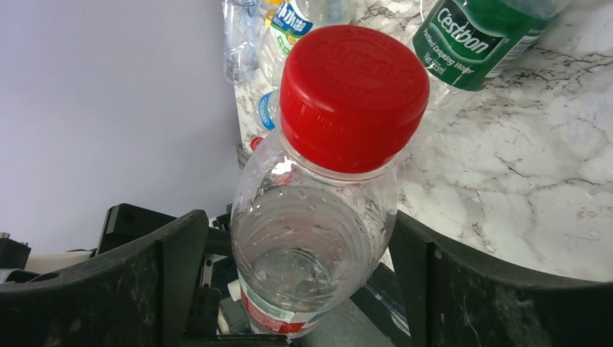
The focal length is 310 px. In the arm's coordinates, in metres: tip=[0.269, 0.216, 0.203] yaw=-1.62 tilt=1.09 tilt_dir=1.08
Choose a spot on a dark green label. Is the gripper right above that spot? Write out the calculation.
Dark green label: pixel (473, 35)
Where the gripper would land: (515, 139)
Offset right in the image ≈ -0.012 m
Offset up in the image ≈ 0.073 m
Image right, in the arm's axes = (cos(yaw), sin(yaw)) = (cos(-1.62), sin(-1.62)) = (-0.049, -0.999)
Image up, in the arm's axes = (-sin(yaw), cos(yaw)) = (0.999, -0.049)
Move = offset right · image right + offset up · image up = -0.012 · (-0.049, -0.999) + 0.073 · (0.999, -0.049) = (0.074, 0.008) m
Goal = tip + move = (0.269, 0.216) + (0.074, 0.008) = (0.343, 0.224) m
Distance to move = √(0.074² + 0.008²) = 0.074 m
Lined up (within 0.02 m)? 0.074 ≥ 0.02, so no
